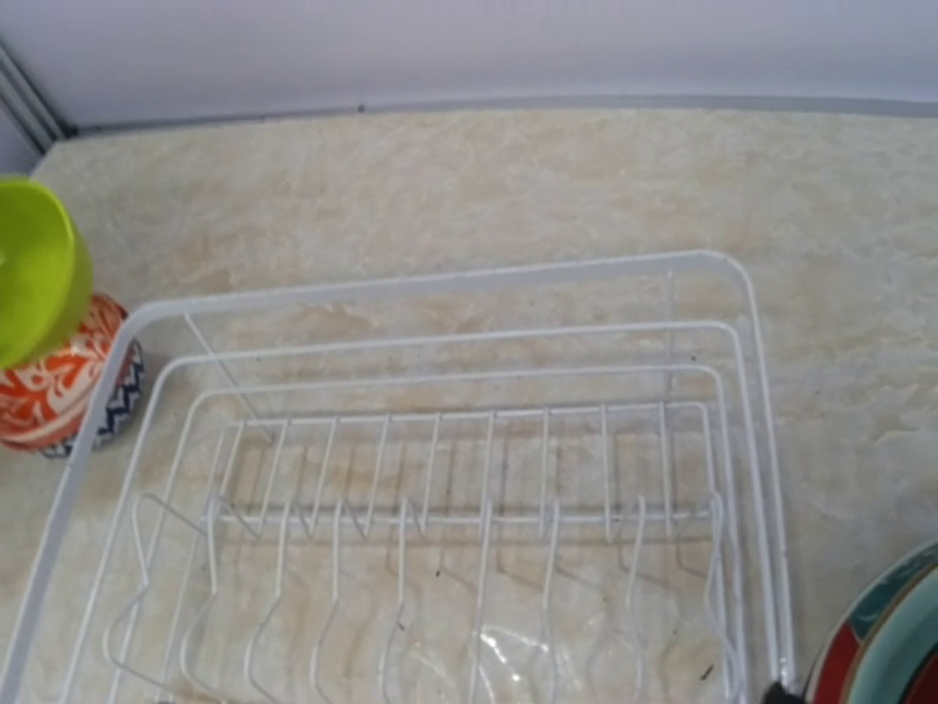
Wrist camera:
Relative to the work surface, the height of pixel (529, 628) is 0.0 cm.
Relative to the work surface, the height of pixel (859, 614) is 4.1 cm.
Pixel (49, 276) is 11.5 cm above the work surface.
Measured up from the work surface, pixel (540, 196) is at 0.0 cm.
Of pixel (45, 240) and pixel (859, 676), pixel (45, 240) is higher.
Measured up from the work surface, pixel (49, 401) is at 2.9 cm.
